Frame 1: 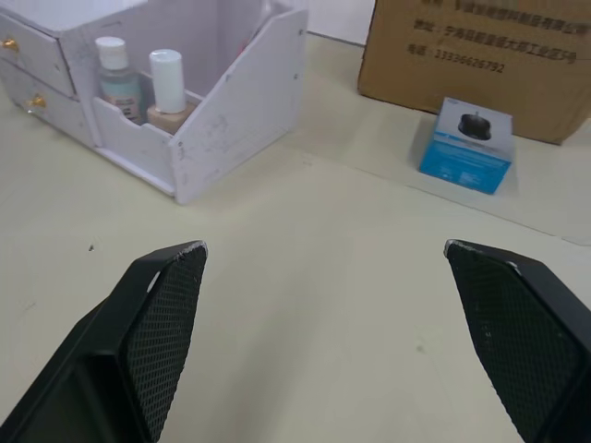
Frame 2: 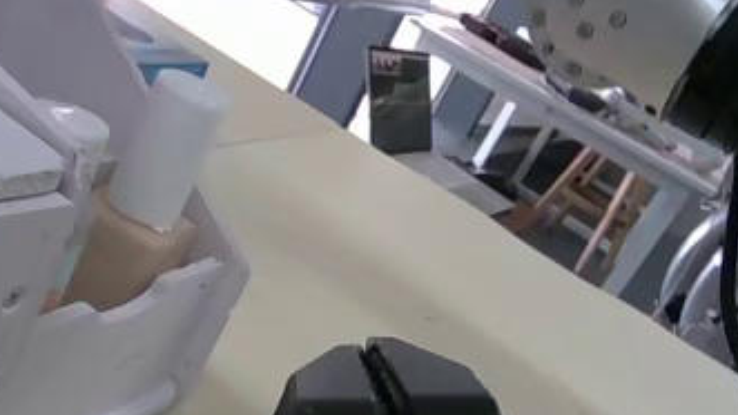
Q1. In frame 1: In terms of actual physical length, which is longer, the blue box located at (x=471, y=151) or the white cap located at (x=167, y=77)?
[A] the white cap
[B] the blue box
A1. B

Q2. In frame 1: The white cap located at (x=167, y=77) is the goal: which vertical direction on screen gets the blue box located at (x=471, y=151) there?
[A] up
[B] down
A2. A

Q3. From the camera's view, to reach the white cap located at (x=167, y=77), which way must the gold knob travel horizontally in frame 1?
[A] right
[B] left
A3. A

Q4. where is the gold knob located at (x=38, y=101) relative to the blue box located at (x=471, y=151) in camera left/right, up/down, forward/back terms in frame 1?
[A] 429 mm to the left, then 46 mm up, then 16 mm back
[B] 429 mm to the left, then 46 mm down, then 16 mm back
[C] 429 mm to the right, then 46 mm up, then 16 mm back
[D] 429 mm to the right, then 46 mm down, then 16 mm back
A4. A

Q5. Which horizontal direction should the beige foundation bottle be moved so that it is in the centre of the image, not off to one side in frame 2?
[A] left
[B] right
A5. B

